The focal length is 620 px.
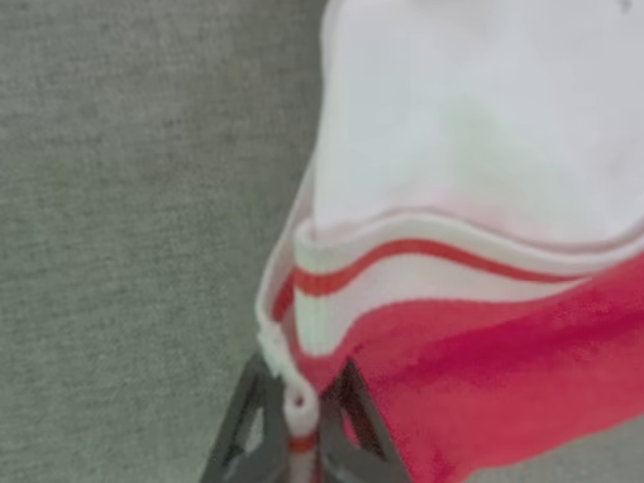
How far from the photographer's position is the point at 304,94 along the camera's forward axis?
0.138 metres

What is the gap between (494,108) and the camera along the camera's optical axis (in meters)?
0.127

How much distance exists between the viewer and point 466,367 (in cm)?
14.2

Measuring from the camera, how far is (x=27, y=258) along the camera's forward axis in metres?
0.134

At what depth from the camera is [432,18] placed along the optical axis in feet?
0.399

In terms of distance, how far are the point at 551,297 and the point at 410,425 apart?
0.043m

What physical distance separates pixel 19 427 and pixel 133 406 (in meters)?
0.026

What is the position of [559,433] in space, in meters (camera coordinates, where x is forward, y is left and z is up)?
(0.149, -0.057, -0.046)

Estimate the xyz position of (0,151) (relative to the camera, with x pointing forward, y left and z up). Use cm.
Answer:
(13.0, 6.8, 1.9)

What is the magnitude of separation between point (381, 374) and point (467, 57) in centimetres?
6.8

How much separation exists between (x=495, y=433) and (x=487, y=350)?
0.020 m

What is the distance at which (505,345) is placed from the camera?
144 millimetres

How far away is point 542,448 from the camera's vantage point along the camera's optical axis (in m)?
0.150

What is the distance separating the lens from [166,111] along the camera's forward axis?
13.6 centimetres

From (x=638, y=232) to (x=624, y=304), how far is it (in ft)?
0.058

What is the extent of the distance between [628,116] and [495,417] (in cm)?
7.4

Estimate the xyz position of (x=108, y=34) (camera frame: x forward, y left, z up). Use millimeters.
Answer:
(131, 45, 43)

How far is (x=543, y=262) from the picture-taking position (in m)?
0.136
